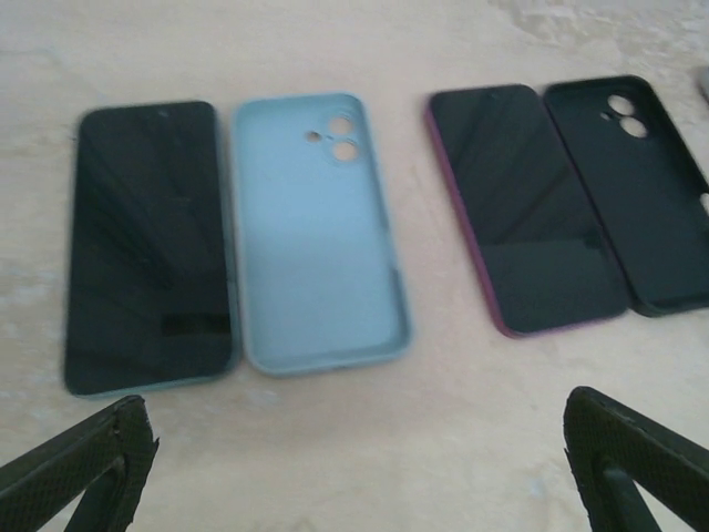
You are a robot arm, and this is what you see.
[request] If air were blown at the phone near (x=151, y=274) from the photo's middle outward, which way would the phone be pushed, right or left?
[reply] left
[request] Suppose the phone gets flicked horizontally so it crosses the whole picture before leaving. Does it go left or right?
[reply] right
